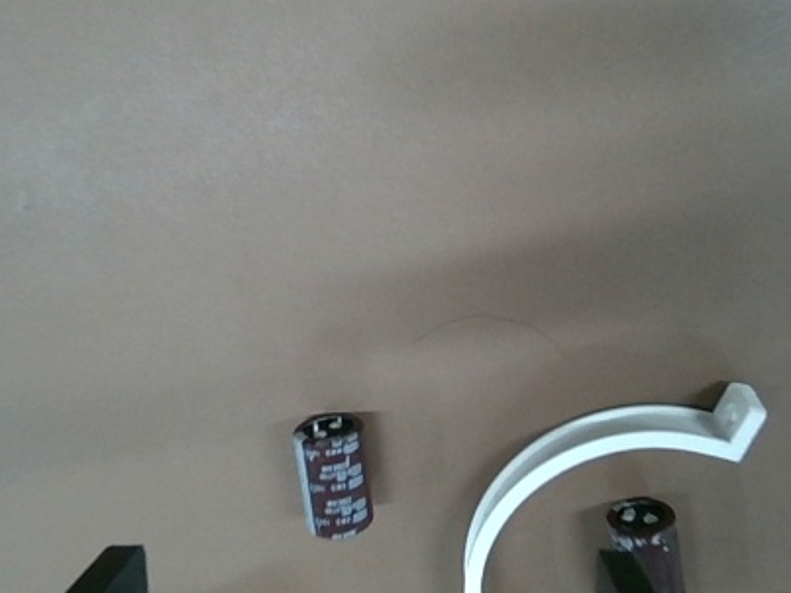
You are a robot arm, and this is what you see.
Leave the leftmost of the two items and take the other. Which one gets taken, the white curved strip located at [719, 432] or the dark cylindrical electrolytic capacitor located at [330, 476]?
The white curved strip.
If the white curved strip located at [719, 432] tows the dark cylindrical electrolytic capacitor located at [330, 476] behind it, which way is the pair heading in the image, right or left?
Right.
